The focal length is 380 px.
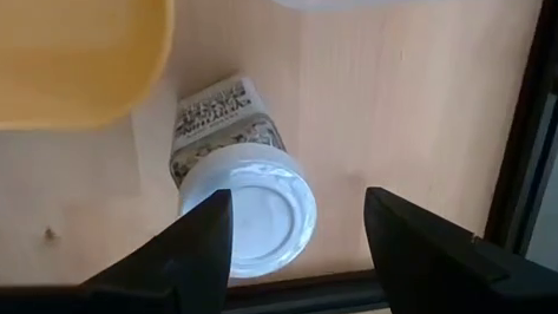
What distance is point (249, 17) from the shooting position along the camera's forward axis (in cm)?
20.0

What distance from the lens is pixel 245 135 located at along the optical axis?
150 millimetres

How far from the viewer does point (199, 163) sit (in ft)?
0.454

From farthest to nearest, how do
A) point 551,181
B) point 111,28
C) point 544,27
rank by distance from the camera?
point 551,181 > point 544,27 > point 111,28

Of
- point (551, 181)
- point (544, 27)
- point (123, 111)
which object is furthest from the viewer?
point (551, 181)

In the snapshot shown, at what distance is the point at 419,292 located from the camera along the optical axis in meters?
0.080

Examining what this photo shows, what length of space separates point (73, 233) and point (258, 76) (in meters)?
0.147

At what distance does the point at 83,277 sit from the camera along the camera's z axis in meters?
0.243

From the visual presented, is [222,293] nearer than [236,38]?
Yes

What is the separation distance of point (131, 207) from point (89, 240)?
3.5cm

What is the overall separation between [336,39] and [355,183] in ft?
0.315

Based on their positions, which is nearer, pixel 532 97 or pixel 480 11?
pixel 480 11

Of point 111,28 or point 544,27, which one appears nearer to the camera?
point 111,28

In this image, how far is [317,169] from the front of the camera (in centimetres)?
24.8

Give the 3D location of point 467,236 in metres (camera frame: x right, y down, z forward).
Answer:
(0.037, 0.016, 0.078)

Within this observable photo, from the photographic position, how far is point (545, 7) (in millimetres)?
234

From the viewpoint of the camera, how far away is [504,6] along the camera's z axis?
0.231 meters

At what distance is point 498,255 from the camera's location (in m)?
0.070

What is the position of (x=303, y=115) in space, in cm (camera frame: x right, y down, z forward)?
(1.4, -2.5, 23.0)

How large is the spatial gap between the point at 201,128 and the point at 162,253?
0.341ft

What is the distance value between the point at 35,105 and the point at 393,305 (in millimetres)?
130

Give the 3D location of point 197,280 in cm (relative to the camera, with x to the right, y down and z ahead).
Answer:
(-1.5, 2.3, 7.2)

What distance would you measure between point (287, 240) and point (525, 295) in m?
0.087
